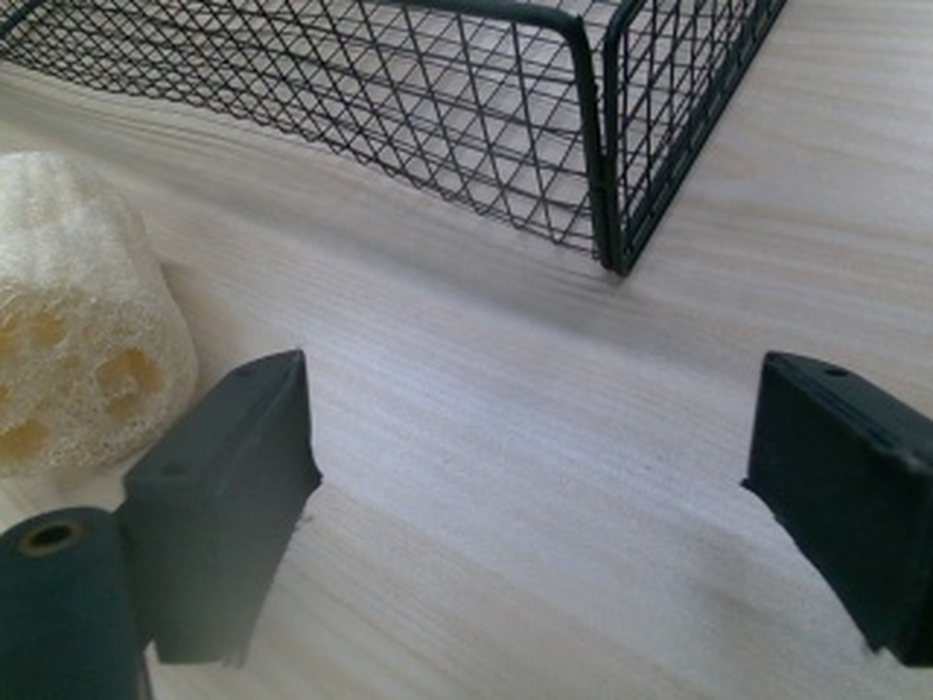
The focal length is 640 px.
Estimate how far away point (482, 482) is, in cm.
15.5
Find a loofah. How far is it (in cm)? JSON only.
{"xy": [24, 313], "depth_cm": 14.3}
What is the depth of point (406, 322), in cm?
18.4
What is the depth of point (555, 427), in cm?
15.7
